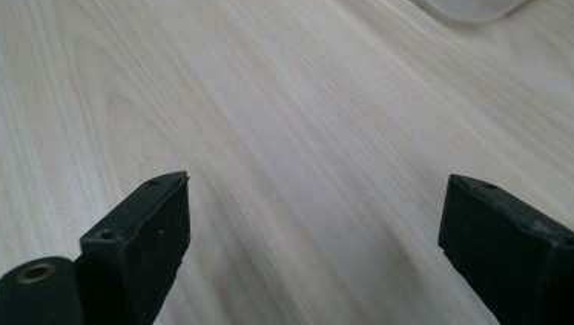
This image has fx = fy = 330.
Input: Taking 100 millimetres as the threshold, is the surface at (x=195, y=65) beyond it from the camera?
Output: Yes
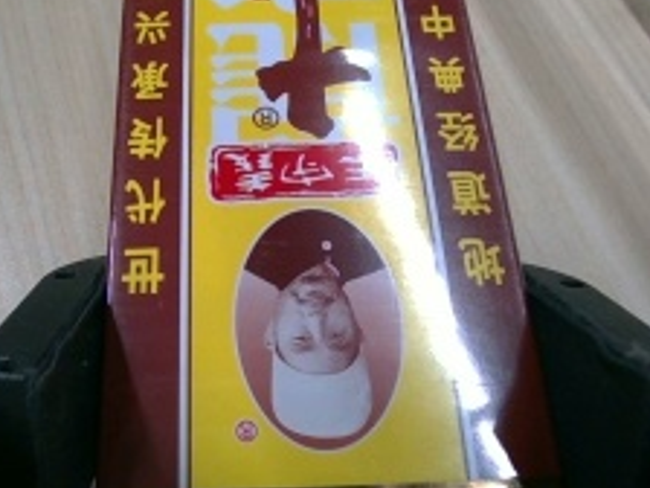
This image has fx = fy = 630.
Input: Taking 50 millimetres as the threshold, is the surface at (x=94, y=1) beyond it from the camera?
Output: Yes
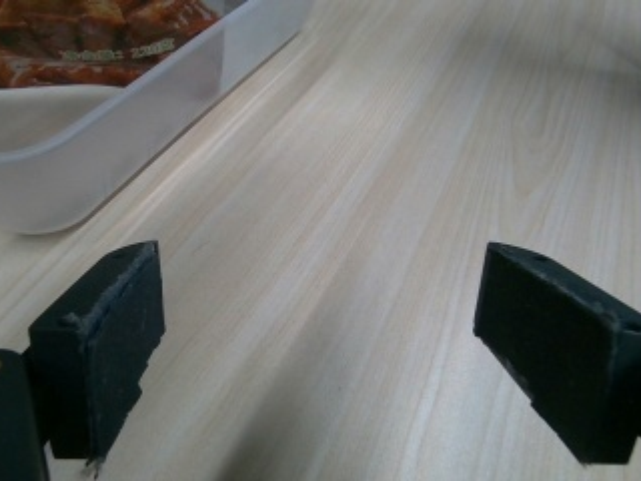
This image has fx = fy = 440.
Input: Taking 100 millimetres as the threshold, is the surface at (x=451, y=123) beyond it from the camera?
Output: Yes
